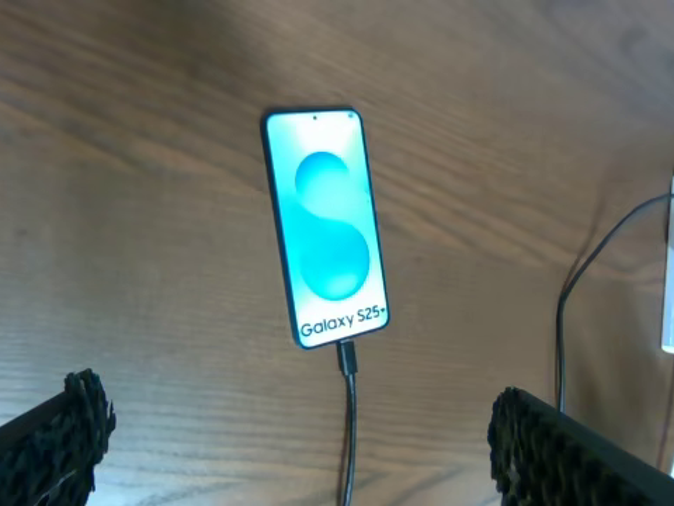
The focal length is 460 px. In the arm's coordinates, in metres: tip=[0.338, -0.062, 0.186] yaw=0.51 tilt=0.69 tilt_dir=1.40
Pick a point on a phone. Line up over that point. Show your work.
Phone: pixel (313, 138)
Going straight down, the gripper lands at: (146, 326)
Error right in the picture ≈ 0.102 m
Error up in the picture ≈ 0.123 m
Picture right, in the arm's axes = (cos(yaw), sin(yaw)) = (cos(0.51), sin(0.51)) = (0.873, 0.488)
Picture up, in the arm's axes = (-sin(yaw), cos(yaw)) = (-0.488, 0.873)
Move = error right × picture right + error up × picture up = 0.102 × (0.873, 0.488) + 0.123 × (-0.488, 0.873) = (0.029, 0.157) m
Goal = tip + move = (0.338, -0.062) + (0.029, 0.157) = (0.367, 0.095) m
Length of the move = √(0.029² + 0.157²) = 0.160 m
Lined up before moving (within 0.02 m)? 0.160 ≥ 0.02, so no
